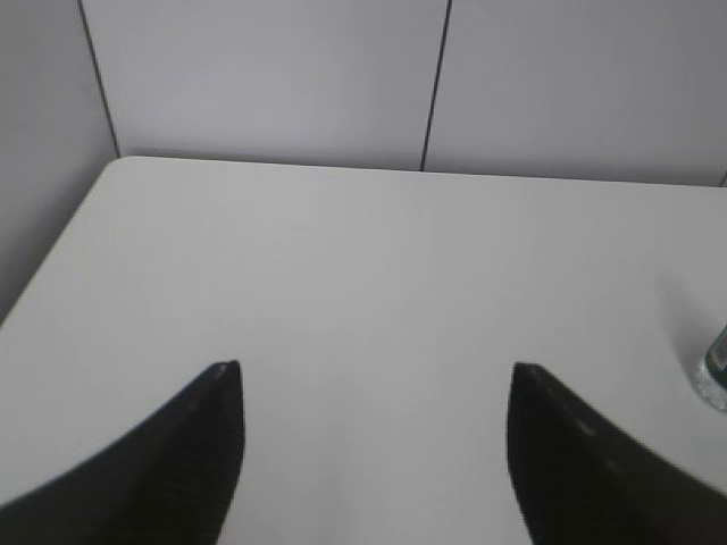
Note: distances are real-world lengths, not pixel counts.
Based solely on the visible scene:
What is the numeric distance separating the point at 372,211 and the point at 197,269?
0.669 feet

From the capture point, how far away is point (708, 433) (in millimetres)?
454

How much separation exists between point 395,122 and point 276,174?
0.514 feet

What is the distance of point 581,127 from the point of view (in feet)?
2.25

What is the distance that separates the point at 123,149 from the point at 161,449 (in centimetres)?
67.9

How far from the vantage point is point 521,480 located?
105 millimetres

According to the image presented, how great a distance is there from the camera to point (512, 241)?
0.61 metres

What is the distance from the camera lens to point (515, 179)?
2.306ft

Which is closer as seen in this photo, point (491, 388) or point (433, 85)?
point (491, 388)

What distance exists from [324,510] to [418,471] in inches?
2.87

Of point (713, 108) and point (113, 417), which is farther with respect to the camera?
point (713, 108)

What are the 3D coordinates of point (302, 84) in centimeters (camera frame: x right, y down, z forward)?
(-6.9, -19.3, 63.9)

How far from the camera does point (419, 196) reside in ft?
2.17

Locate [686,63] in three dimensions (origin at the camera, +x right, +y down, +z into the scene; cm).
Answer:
(36.5, -21.6, 63.7)

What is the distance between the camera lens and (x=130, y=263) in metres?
0.54

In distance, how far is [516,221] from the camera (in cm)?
63.8

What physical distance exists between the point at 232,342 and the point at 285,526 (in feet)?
0.53

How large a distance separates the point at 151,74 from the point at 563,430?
25.32 inches

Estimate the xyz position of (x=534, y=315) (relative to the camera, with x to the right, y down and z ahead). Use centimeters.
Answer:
(16.2, 5.8, 53.2)

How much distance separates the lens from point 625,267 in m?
0.60
